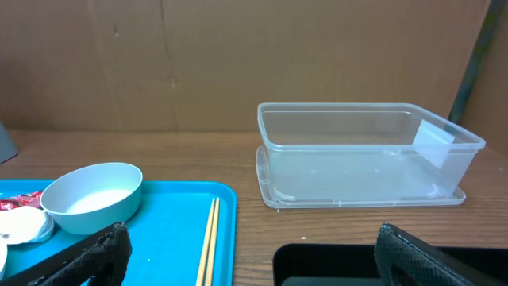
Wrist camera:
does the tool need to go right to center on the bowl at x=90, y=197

no

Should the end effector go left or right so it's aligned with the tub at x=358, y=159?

right

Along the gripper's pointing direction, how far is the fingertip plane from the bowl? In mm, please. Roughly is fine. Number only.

245

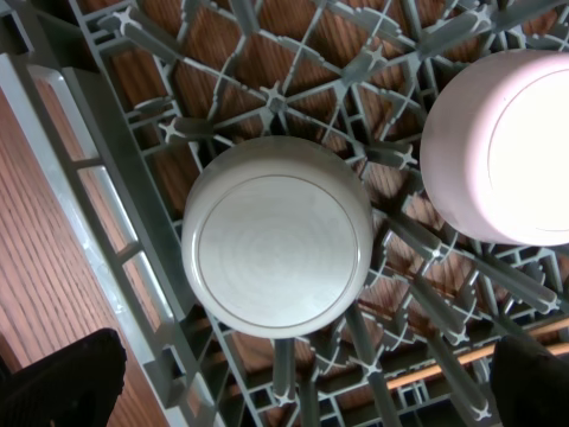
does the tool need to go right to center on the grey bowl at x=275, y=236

no

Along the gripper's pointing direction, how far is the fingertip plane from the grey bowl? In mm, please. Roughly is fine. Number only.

98

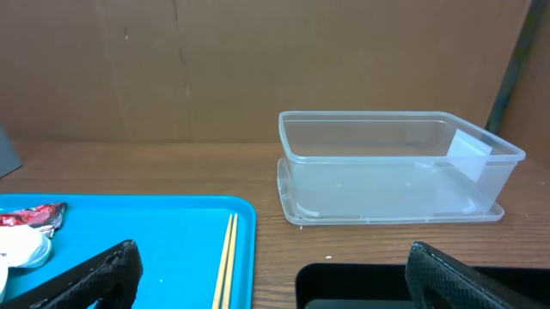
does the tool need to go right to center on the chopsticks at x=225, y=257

no

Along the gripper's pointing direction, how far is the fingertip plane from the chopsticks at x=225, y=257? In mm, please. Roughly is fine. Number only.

173

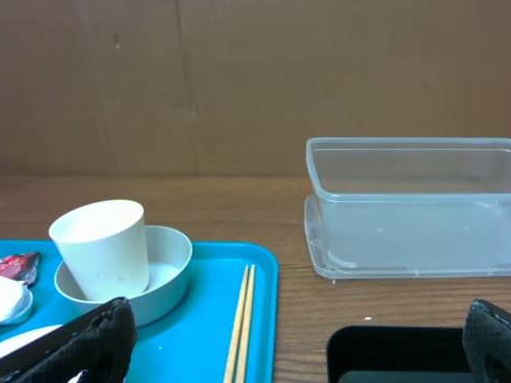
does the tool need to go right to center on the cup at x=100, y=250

no

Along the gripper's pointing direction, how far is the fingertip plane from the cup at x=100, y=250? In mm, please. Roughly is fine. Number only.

169

